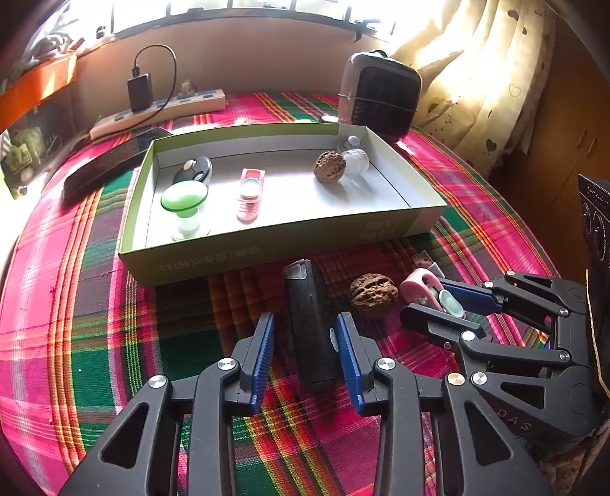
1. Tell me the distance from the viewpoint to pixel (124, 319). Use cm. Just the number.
11.0
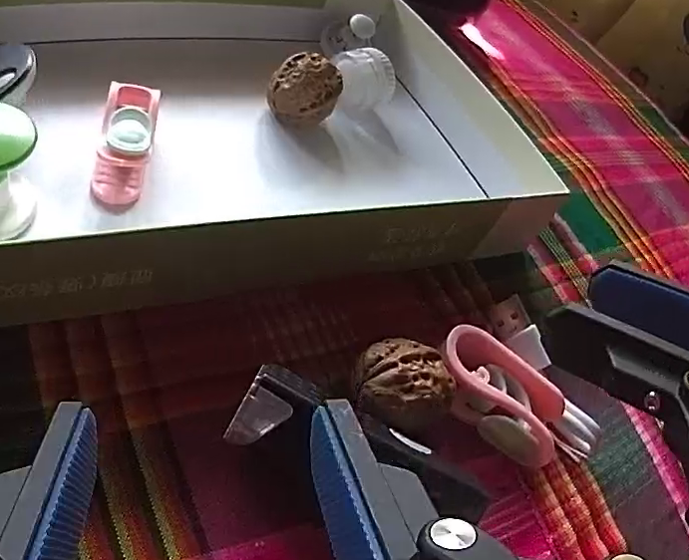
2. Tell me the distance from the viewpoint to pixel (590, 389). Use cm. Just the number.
21.9
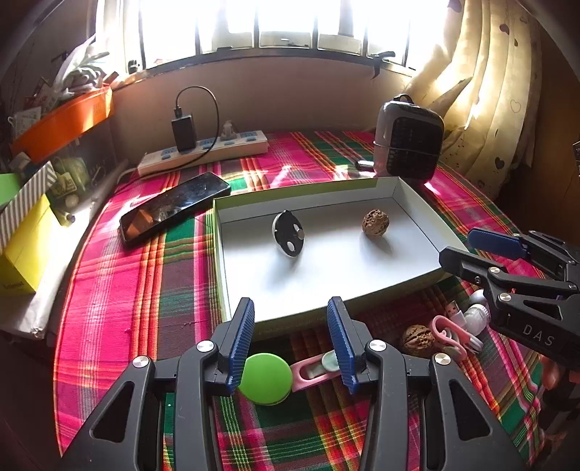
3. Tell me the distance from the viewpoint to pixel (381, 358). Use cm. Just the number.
6.9
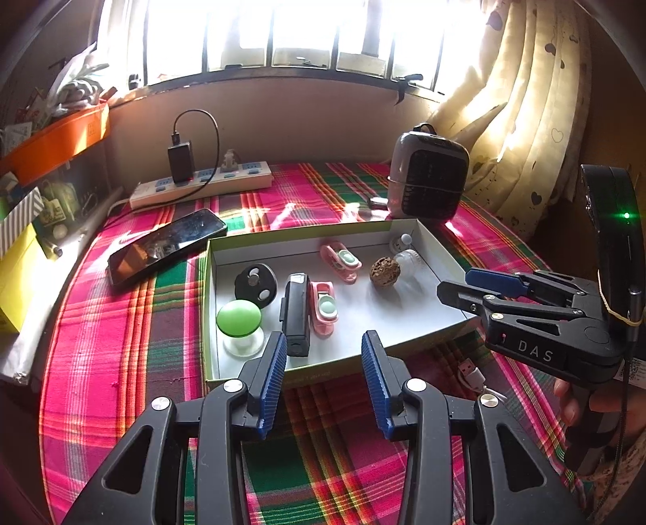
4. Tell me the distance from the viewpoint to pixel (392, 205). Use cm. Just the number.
33.5
